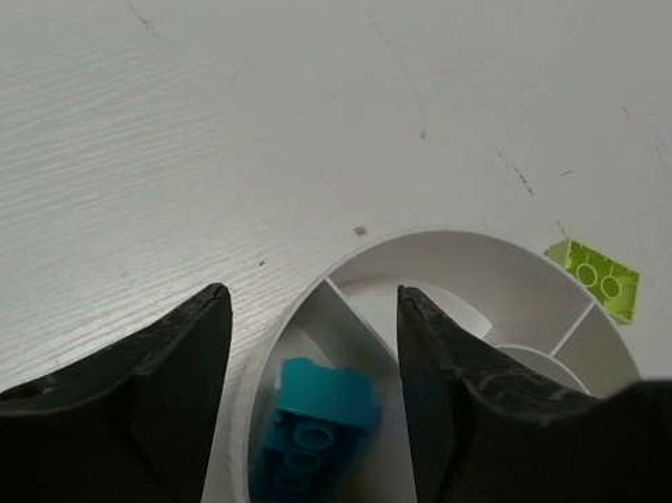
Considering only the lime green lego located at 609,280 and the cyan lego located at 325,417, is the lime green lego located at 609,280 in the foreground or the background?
the background
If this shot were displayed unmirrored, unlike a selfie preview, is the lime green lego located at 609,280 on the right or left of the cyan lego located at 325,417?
right
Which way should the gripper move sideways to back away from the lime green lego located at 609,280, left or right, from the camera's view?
left
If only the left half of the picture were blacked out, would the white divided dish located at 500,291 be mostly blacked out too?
no
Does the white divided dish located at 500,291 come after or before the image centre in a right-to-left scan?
before
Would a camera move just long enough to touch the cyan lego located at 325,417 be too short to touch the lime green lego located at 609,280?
yes
